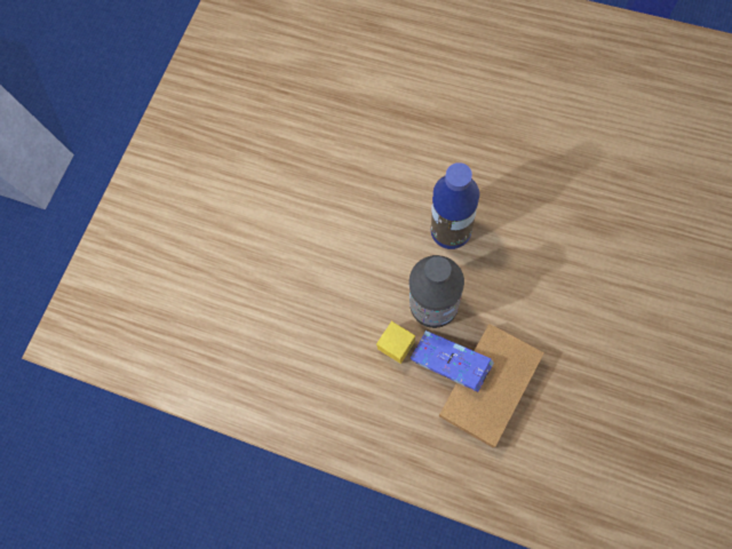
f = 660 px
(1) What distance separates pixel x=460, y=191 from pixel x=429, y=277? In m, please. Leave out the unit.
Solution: 0.11
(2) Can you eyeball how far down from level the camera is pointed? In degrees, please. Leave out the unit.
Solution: 72
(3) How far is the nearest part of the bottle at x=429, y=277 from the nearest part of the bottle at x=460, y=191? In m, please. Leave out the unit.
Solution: 0.05
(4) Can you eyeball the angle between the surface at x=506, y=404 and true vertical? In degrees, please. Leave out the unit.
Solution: 90
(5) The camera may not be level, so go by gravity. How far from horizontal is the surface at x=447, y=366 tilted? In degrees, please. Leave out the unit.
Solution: 26
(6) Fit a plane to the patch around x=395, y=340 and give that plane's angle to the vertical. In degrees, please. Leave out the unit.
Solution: 90
